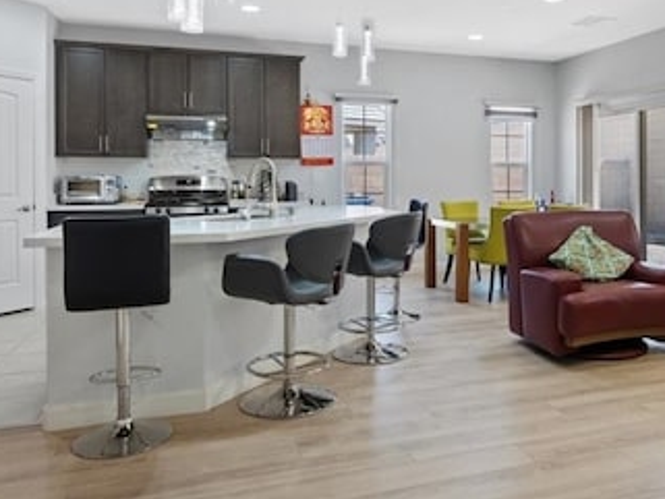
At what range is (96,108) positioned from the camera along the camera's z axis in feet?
21.9

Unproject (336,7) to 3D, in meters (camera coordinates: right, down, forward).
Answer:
(0.05, -2.29, 5.69)

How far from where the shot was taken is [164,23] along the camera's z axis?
6718mm

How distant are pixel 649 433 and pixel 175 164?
18.5 feet

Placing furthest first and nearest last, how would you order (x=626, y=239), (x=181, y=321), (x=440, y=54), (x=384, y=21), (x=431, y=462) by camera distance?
1. (x=440, y=54)
2. (x=384, y=21)
3. (x=626, y=239)
4. (x=181, y=321)
5. (x=431, y=462)

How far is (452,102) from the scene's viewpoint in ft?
25.6

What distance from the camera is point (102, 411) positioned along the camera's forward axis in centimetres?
337

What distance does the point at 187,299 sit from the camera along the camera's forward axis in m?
3.34

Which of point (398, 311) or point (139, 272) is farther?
point (398, 311)

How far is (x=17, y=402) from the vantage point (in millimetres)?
3738

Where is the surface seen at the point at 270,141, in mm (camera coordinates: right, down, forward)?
(-669, -1235, 7090)

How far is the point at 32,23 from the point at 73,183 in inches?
60.7

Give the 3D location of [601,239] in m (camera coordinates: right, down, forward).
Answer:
(1.99, -0.07, 4.33)

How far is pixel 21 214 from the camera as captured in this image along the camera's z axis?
19.8 ft

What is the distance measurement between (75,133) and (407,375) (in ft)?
15.1

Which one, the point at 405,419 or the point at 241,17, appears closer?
the point at 405,419

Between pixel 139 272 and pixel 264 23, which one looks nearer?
pixel 139 272

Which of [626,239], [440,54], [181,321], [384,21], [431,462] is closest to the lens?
[431,462]

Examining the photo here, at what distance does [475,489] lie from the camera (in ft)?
8.05

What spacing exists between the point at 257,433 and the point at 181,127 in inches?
181

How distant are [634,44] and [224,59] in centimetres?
464

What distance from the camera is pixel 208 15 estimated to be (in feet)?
20.3

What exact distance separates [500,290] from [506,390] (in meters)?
2.90
